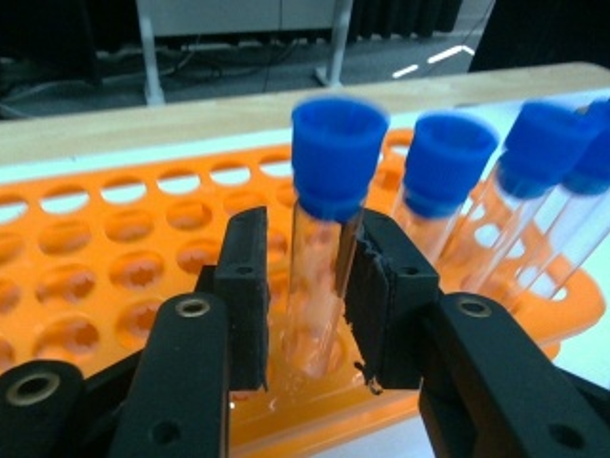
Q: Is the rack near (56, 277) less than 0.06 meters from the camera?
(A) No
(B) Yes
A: A
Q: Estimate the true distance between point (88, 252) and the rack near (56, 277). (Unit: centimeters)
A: 1.3 centimeters
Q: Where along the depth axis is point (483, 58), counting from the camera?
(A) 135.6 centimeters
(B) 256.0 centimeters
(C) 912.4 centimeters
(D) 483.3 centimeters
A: A
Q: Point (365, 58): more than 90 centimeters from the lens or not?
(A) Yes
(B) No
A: A
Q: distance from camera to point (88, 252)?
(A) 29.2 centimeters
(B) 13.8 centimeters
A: B
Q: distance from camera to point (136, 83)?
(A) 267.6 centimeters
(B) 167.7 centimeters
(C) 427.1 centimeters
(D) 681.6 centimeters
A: B
